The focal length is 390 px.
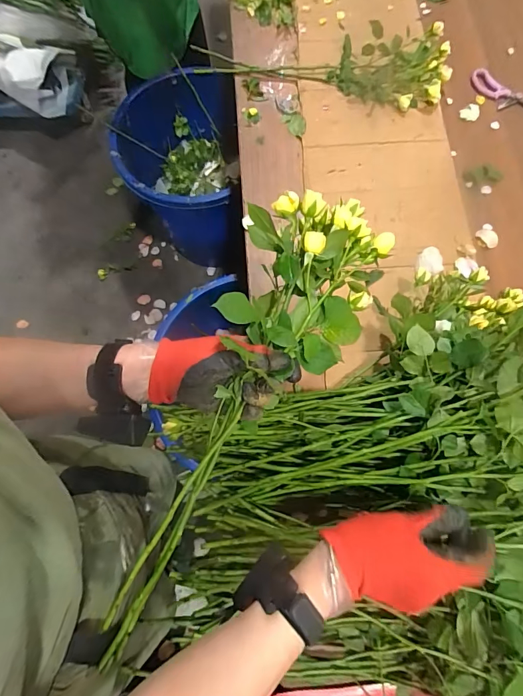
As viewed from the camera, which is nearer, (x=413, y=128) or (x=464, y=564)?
(x=464, y=564)

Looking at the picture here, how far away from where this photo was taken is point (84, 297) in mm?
1573

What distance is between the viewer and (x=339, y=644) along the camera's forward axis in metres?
0.557

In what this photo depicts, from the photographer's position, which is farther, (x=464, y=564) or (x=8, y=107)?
(x=8, y=107)

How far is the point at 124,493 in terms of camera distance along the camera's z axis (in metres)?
0.531

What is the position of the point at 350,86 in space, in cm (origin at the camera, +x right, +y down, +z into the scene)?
(19.4, -57.0, 82.2)

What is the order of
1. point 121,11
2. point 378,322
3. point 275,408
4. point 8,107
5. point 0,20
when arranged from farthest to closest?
point 8,107 → point 0,20 → point 121,11 → point 378,322 → point 275,408

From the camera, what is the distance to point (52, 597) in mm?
325

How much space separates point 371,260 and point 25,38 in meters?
1.830

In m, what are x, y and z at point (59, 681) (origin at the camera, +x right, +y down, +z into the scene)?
(-0.189, 0.311, 0.378)

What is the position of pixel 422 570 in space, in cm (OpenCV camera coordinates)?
(14.4, 19.8, 35.0)

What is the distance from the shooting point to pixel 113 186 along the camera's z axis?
5.495ft

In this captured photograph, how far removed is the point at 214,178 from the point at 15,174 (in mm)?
1064

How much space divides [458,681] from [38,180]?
6.895ft

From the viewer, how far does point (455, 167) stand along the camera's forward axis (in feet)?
2.555

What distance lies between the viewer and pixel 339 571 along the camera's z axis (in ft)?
1.175

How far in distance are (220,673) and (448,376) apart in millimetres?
380

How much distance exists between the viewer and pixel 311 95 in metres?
0.839

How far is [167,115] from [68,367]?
126.3 cm

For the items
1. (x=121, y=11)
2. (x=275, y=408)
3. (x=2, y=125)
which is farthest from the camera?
(x=2, y=125)

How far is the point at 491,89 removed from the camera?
31.85 inches

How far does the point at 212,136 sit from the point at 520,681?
1.507 metres

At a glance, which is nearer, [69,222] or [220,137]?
[220,137]
